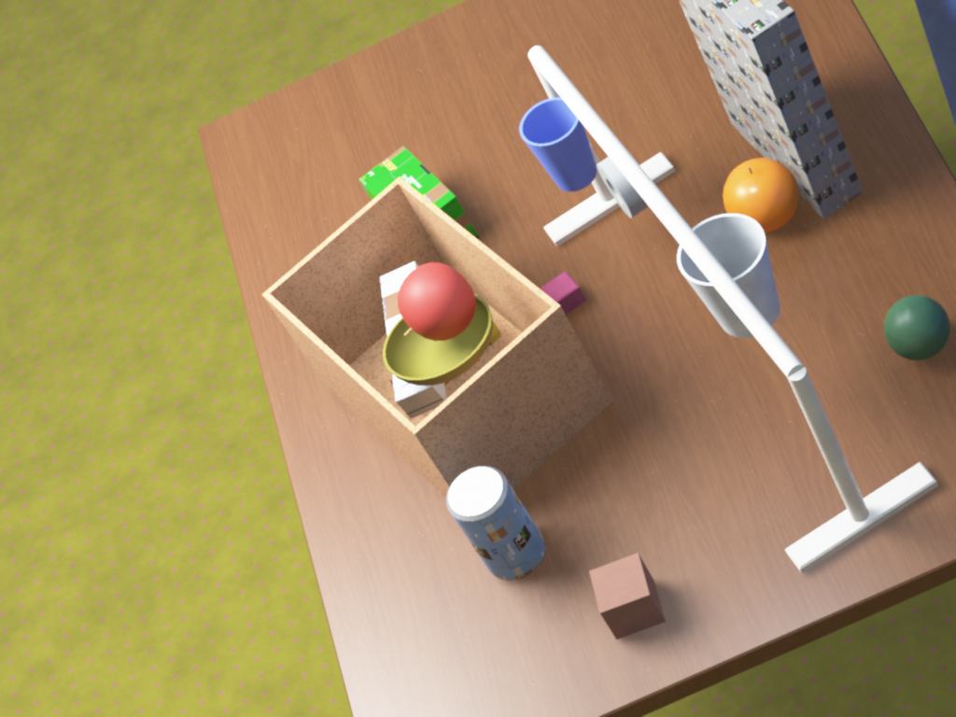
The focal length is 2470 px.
point-to-point distance the box seen at (775, 93)–the cup seen at (559, 144): 0.8 feet
camera depth of the can seen at (496, 523): 8.1 feet
the box seen at (775, 93) z distance from camera: 8.3 feet
the cup seen at (559, 144) observed depth: 8.6 feet
distance from camera to the bowl seen at (437, 356): 8.6 feet
